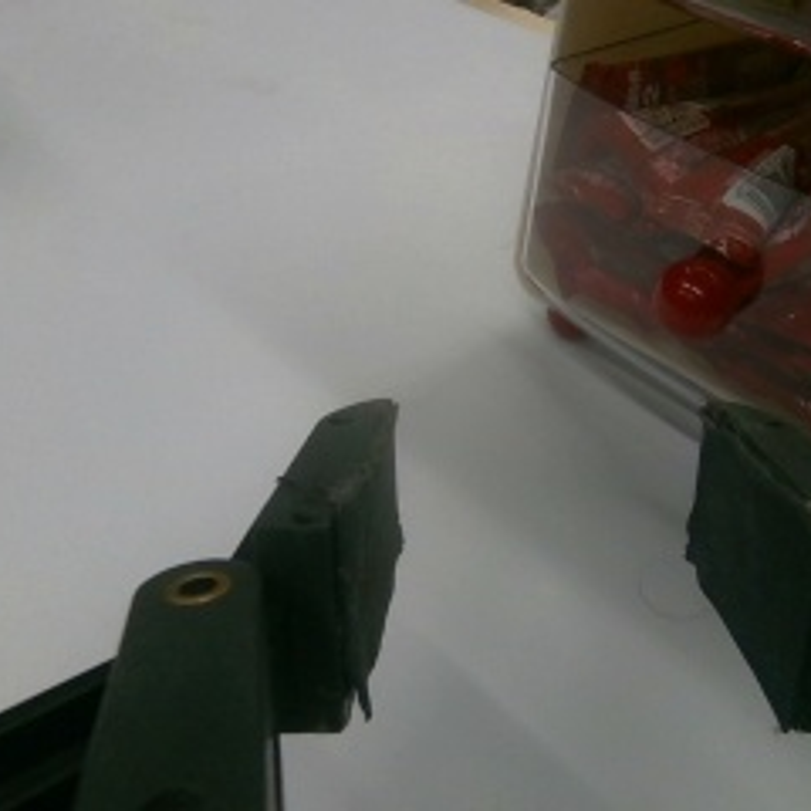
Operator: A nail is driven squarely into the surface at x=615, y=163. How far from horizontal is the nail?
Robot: About 11°
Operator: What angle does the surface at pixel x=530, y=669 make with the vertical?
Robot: About 90°
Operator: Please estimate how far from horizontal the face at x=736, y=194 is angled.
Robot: About 77°
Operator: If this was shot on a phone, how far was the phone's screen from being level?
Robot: About 45°
